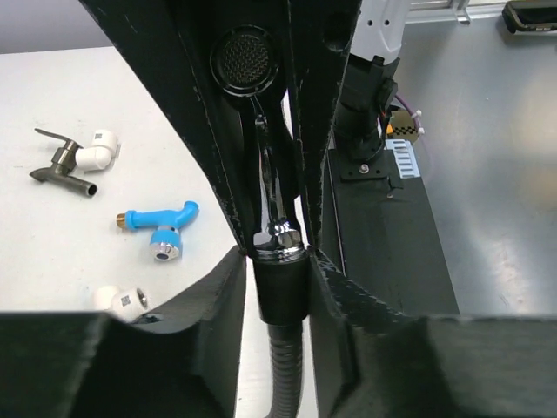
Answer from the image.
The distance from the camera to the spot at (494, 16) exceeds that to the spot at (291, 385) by 509mm.
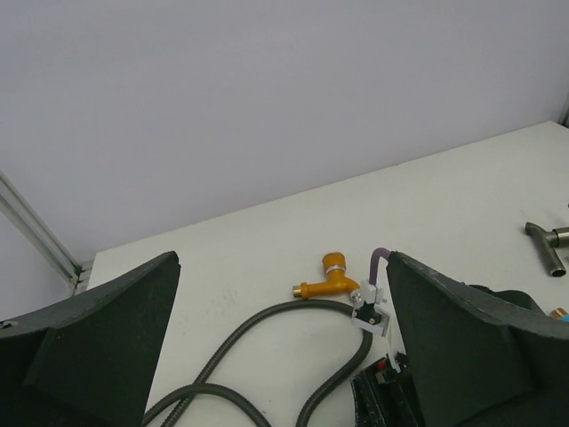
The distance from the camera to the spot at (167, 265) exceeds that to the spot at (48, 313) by 53mm.
